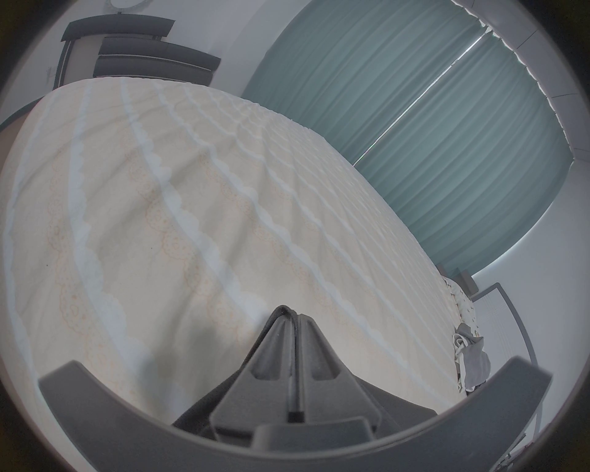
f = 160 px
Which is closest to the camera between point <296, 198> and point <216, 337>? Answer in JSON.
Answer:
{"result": "point <216, 337>"}
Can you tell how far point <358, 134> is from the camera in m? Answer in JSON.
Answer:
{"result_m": 1.237}
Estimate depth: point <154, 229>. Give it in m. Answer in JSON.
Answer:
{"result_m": 0.092}
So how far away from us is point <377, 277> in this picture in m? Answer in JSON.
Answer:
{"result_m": 0.248}
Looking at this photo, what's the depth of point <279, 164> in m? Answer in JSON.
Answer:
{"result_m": 0.273}
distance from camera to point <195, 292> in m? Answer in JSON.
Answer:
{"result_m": 0.090}
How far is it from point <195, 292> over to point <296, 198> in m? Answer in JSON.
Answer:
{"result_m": 0.182}
